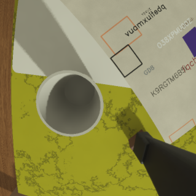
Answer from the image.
What's the distance to the cup at <69, 103> from the camera position (meters)?
=> 0.252m
Estimate, in the real 3D scene, the distance from the cup at <69, 103> to the spot at pixel <166, 89>. Answer in meters.
=> 0.151m
Say the depth of the spot at pixel <12, 195>. Answer in meters.
=> 1.215m
Which is the far one, the spot at pixel <166, 89> or the spot at pixel <8, 164>?
=> the spot at pixel <8, 164>
what's the gap in depth from the spot at pixel <61, 56> to the spot at pixel <95, 156>
Answer in meters.
=> 0.040m
Distance from the spot at pixel <12, 195> to the spot at pixel <68, 2> (meters)?
=> 1.602m
Need depth of the spot at pixel <88, 59> from the camera. Answer in meters.
=> 0.243m
What depth would a depth sensor at the camera report for the spot at pixel <68, 2> (meters)?
=> 0.223m
